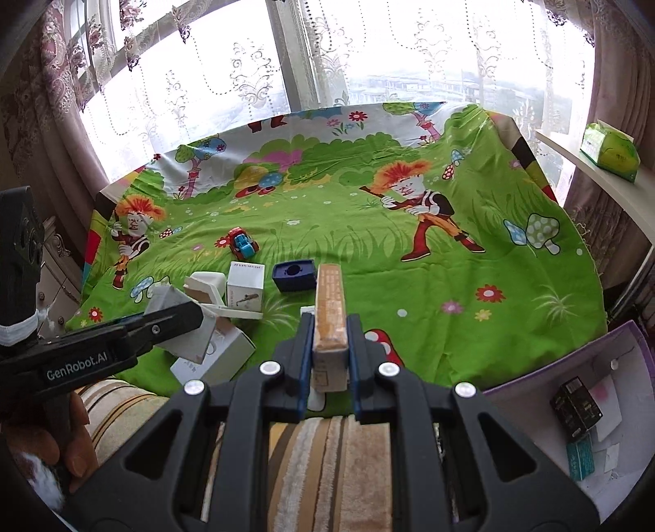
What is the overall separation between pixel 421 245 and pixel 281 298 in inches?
7.53

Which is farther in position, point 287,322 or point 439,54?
point 439,54

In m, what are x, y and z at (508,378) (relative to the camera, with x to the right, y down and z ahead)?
(0.159, 0.111, 0.165)

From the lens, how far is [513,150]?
294 mm

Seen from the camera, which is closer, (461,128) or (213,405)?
(213,405)

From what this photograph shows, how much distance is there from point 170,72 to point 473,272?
85.3 centimetres

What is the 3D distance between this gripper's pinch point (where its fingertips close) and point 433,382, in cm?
13.0

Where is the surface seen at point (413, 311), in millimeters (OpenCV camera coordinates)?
(86, 59, 248)

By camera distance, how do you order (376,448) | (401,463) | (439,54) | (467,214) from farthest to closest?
(439,54) > (467,214) > (376,448) > (401,463)

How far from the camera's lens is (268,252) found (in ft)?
1.177

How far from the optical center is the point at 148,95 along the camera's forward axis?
49.3 centimetres

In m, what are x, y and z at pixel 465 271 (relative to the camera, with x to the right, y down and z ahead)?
(0.161, 0.021, 0.271)

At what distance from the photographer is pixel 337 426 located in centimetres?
14.5

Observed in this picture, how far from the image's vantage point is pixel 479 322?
0.710ft

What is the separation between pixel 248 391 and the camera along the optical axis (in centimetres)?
6.3

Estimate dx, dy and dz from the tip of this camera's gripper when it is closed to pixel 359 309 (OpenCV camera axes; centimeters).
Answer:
(2.9, 2.2, 13.5)

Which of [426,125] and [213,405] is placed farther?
[426,125]

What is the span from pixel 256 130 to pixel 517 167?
0.586 meters

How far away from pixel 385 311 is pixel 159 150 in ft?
2.728

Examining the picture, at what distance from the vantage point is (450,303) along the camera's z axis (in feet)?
0.796

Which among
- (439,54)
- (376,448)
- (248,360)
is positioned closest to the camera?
(376,448)

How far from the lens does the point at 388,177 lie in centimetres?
46.0

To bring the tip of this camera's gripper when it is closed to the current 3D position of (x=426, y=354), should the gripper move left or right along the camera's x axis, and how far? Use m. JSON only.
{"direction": "right", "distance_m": 0.087}

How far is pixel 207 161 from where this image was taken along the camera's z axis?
0.572 metres

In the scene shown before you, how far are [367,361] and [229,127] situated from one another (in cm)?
72.7

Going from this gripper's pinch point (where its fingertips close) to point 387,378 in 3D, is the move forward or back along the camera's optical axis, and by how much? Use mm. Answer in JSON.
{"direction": "back", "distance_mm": 58}

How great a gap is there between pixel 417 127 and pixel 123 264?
2.324 ft
